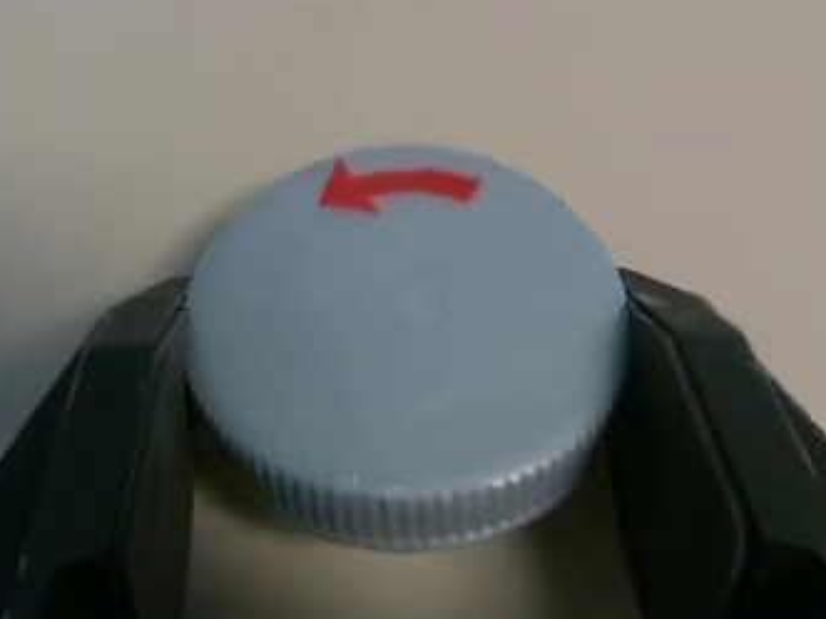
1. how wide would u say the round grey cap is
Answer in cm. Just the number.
4.9
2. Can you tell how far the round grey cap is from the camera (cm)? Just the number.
10.9
